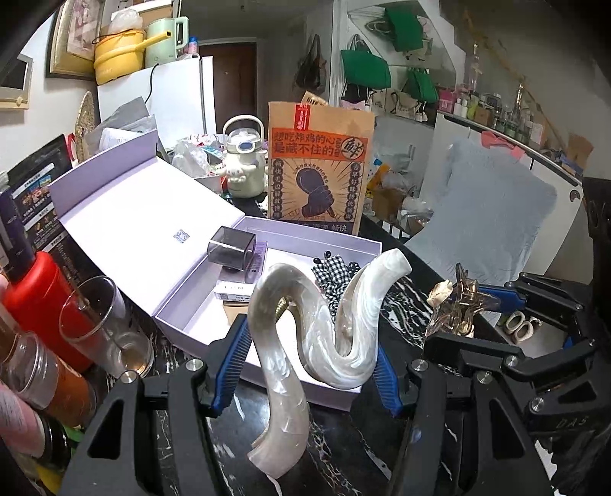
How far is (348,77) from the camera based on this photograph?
1.41 m

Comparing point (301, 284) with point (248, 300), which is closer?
point (301, 284)

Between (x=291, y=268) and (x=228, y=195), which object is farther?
(x=228, y=195)

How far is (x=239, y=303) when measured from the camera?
0.812 ft

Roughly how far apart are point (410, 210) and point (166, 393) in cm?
173.3

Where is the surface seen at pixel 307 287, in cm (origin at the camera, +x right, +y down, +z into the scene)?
(0.1, 1.2, 10.0)

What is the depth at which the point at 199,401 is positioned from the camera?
61mm

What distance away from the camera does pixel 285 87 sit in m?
2.30

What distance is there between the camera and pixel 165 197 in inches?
12.04

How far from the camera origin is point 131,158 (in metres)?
0.29

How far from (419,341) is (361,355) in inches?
8.91

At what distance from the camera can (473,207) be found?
2.135 feet

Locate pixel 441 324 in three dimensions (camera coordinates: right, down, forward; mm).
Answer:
(76, 37, 111)

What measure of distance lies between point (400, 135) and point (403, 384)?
2433mm

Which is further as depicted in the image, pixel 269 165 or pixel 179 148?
pixel 179 148

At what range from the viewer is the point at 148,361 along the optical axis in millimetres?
211

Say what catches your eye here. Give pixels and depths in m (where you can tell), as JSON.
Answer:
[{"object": "red bottle", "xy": [42, 301]}, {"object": "drinking glass", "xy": [103, 324]}, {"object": "brown printed paper bag", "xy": [319, 176], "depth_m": 0.332}, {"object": "open lilac box", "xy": [367, 244], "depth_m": 0.333}, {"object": "smoky cap", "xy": [233, 252], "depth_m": 0.238}]

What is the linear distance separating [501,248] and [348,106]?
1592mm
